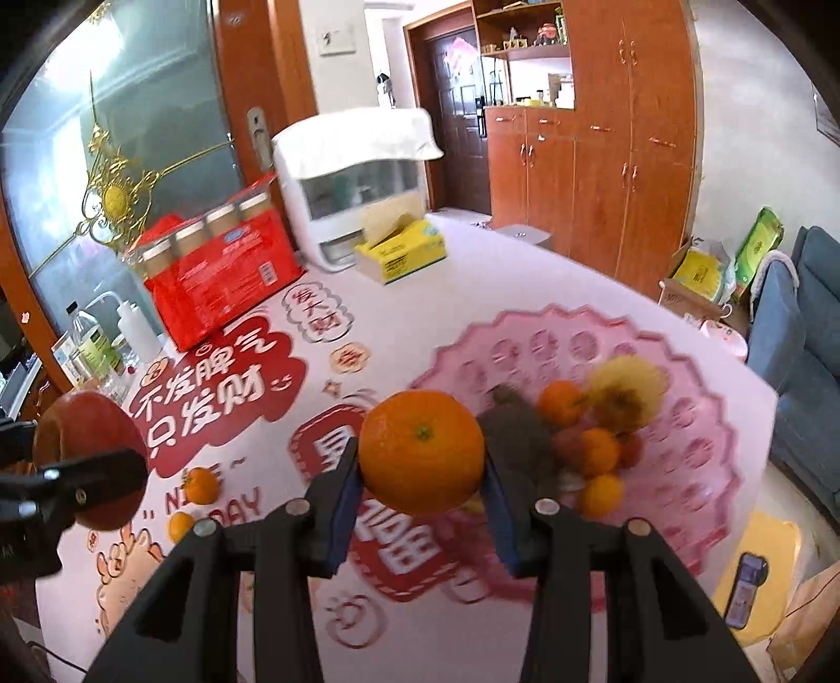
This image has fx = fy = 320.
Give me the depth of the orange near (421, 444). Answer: Roughly 9.3 centimeters from the viewpoint.
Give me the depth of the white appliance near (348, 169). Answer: Roughly 48.3 centimeters from the viewpoint.
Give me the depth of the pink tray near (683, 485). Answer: Roughly 17.3 centimeters from the viewpoint.
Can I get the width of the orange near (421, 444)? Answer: The orange near (421, 444): about 4.0 centimeters.
